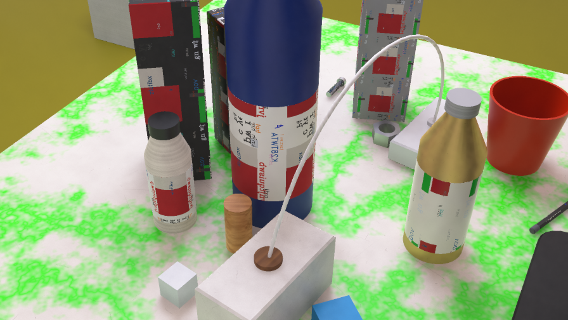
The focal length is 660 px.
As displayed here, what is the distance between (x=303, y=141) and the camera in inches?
25.09

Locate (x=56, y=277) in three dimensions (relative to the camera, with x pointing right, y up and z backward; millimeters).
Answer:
(-222, -114, -639)

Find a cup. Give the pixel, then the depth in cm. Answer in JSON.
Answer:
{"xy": [520, 133], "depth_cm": 72.5}

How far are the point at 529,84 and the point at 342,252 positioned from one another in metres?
0.31

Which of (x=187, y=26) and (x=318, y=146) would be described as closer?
(x=187, y=26)

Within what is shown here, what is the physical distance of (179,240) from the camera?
26.80 inches

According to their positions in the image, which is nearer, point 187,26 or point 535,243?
point 187,26

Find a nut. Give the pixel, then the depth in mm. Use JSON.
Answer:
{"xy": [385, 133], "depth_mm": 805}

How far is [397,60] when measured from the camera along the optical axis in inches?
31.46

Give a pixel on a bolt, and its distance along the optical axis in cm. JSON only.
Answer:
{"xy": [335, 87], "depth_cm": 90.1}

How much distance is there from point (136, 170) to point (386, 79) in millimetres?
324

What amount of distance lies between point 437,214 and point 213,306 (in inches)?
8.99

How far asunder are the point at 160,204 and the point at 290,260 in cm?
16.6

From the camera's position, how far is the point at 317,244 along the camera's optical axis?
586mm

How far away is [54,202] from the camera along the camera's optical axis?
0.72m

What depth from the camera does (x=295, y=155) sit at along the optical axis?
641 mm

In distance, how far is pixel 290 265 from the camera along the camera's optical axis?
0.57 meters

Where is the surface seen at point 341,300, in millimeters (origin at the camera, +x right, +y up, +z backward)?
(52, -127, -594)

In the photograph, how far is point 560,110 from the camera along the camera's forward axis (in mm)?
754

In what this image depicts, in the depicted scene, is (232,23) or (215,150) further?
(215,150)

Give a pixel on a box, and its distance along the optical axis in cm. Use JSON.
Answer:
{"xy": [174, 70], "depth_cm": 66.2}
